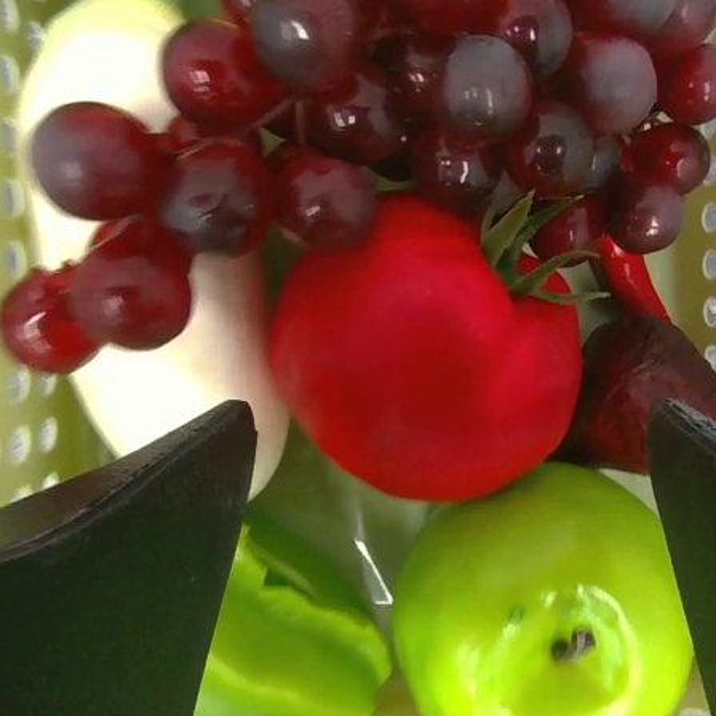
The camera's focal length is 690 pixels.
(1) Which direction, left or right, aligns the end effector with the green fruit?
Solution: right
(2) Give the lateral move that would center the gripper on the red tomato. [millimeters] Roughly is fine. Positive means right.
Solution: -5
(3) What's the z-distance of the red tomato from the camera? [millimeters] Roughly is fine.
Solution: 142
